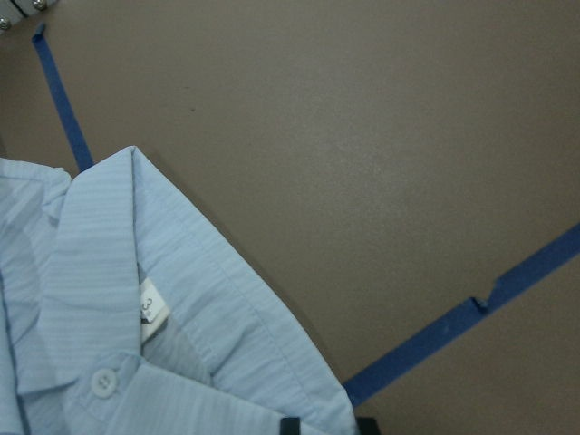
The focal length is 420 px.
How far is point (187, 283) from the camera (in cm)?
20.4
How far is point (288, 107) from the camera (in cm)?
24.7
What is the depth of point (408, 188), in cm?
20.5
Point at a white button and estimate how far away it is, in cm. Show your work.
Position in the image: (103, 382)
Edge pixels: (104, 369), (104, 398)
Size in pixels = 398 - 369 = 29 px
Physical size: about 1.2 cm
Distance = focal length * physical size / size in pixels = 420 * 1.2 / 29 = 17.4 cm
